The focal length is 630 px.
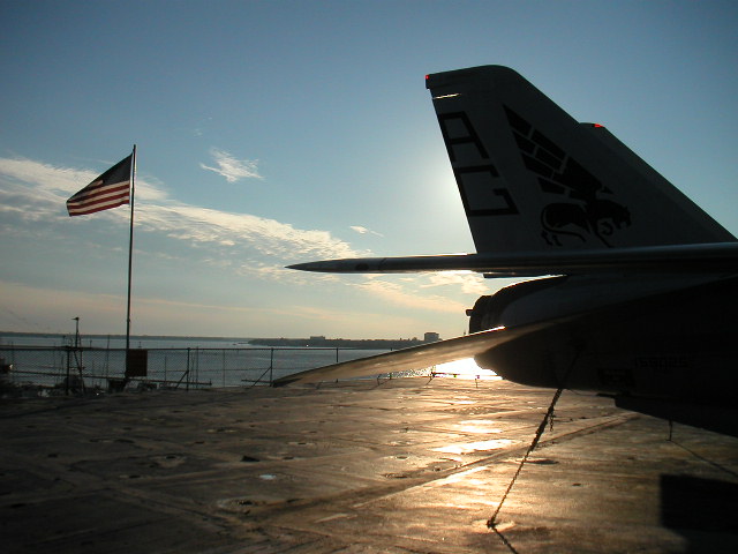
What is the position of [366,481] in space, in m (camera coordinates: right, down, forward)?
(-0.03, 2.47, 7.59)

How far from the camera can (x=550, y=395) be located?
2116cm

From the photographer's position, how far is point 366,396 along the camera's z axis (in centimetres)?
1994

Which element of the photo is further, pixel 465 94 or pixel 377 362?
pixel 465 94

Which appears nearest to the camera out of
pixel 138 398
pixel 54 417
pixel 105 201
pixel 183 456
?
pixel 183 456

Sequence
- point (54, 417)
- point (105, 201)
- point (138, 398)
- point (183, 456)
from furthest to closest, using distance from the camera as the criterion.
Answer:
point (105, 201) > point (138, 398) > point (54, 417) > point (183, 456)

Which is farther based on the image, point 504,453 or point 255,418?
point 255,418

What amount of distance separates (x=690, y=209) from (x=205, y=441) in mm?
8078

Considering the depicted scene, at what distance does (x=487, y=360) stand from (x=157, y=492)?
4296mm

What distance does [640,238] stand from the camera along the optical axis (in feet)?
25.6

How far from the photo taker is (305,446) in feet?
33.3

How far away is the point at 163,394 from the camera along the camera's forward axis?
19594 millimetres

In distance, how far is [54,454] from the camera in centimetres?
905

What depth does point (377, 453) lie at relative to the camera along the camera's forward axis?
9602 mm

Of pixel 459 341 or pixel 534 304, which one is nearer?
pixel 459 341

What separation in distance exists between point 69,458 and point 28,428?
354 cm

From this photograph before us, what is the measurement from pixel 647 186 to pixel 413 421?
757cm

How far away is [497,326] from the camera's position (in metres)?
7.89

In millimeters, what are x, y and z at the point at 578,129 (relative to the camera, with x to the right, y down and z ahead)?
(2714, -1907, 8156)

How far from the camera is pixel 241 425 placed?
497 inches

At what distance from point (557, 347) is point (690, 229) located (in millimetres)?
2211

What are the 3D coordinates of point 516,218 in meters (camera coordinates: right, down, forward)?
(1.95, -0.77, 8.34)

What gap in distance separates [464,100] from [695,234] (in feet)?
11.4
